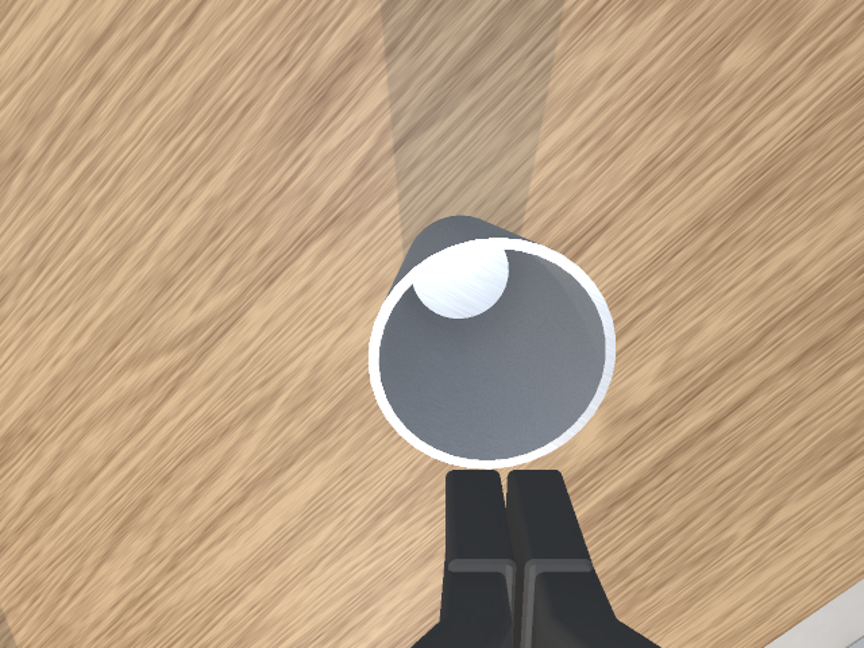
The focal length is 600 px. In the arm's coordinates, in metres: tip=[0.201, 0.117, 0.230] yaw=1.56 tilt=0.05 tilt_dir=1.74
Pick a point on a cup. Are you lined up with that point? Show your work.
Cup: at (489, 346)
Spot straight below the gripper: (436, 263)
Error right in the picture ≈ 0.020 m
Error up in the picture ≈ -0.029 m
Picture right, in the arm's axes = (cos(yaw), sin(yaw)) = (cos(1.56), sin(1.56)) = (0.011, 1.000)
Picture up, in the arm's axes = (-sin(yaw), cos(yaw)) = (-1.000, 0.011)
Move = error right * picture right + error up * picture up = 0.020 * (0.011, 1.000) + (-0.029) * (-1.000, 0.011) = (0.029, 0.020) m
Target = tip + move = (0.201, 0.117) + (0.029, 0.020) = (0.230, 0.137) m
Length of the move = sqrt(0.029^2 + 0.020^2) = 0.035 m
Lined up (within 0.02 m)? 0.035 >= 0.02, so no
